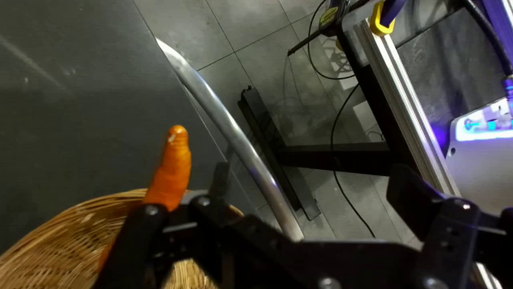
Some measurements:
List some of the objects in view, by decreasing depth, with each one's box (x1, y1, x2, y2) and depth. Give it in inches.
- black metal stand: [238, 25, 418, 220], 49.3 in
- curved metal bar: [156, 39, 304, 241], 14.3 in
- yellow and blue clamp: [370, 0, 406, 37], 14.0 in
- wicker basket: [0, 189, 216, 289], 8.9 in
- orange carrot: [99, 125, 191, 269], 7.2 in

